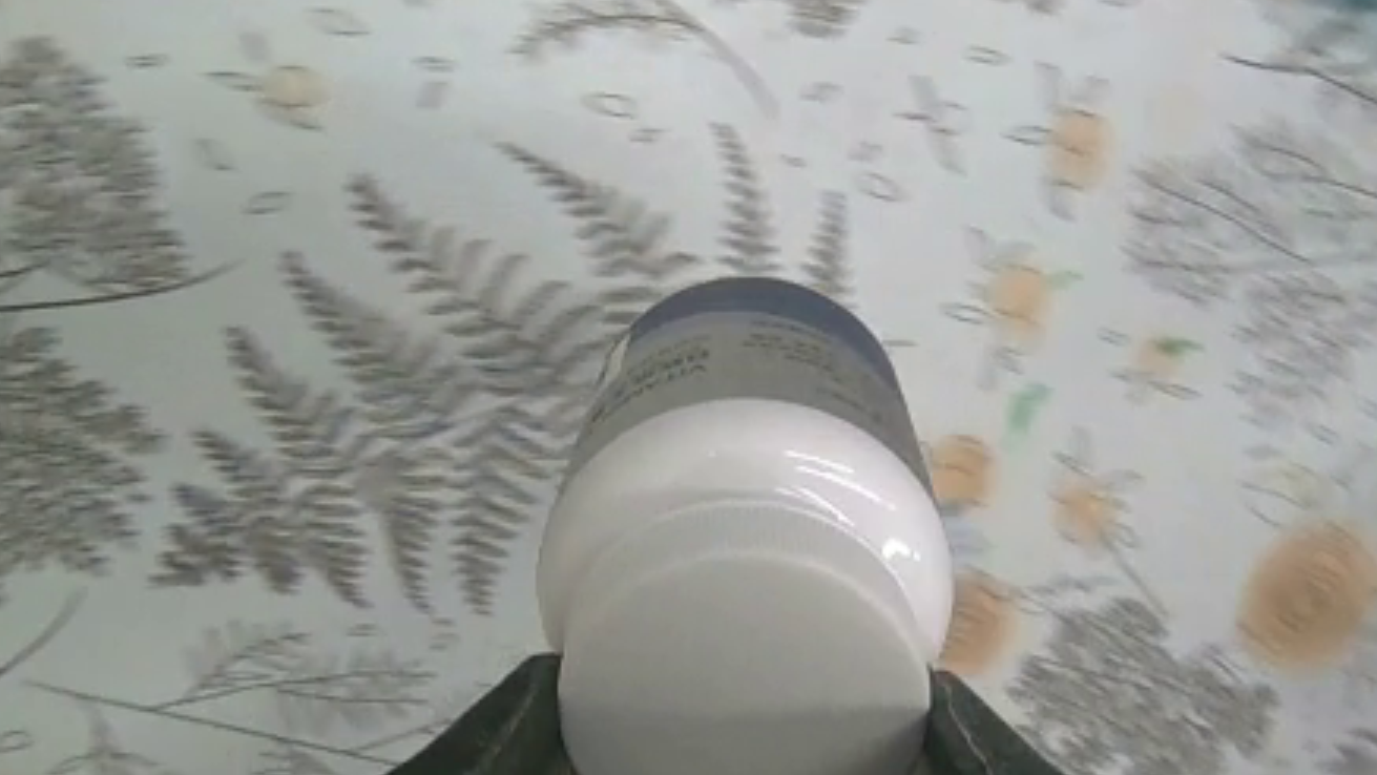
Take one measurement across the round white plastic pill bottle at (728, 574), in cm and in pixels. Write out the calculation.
Actual size: about 4.7 cm
Edges: (539, 610), (942, 534)
Size in the image = sqrt((942 - 539)^2 + (610 - 534)^2) = 410 px
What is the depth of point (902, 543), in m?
0.137
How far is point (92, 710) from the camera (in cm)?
24.9
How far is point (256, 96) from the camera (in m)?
0.223
